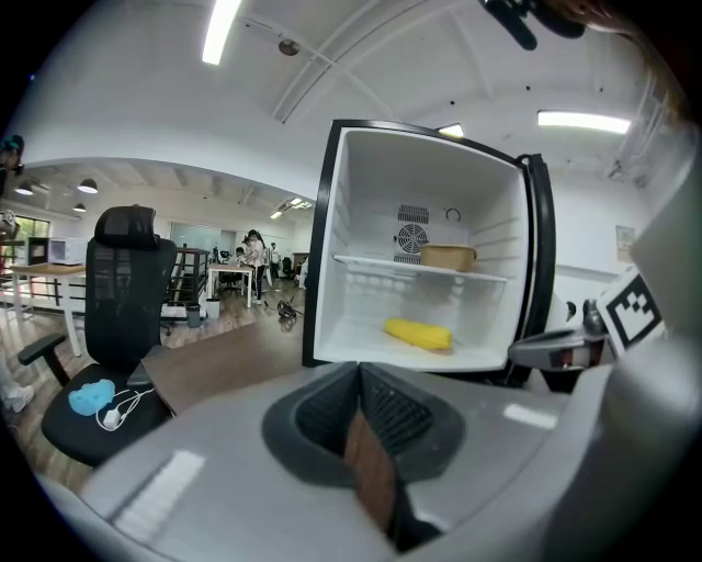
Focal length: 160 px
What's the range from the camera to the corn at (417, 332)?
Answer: It's 32.4 centimetres away.
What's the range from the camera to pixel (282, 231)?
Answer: It's 442.9 centimetres away.
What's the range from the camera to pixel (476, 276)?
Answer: It's 27.7 centimetres away.
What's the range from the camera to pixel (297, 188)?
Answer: It's 270.4 centimetres away.
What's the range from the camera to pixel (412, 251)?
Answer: It's 44.1 centimetres away.
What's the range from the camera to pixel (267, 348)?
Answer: It's 35.1 centimetres away.
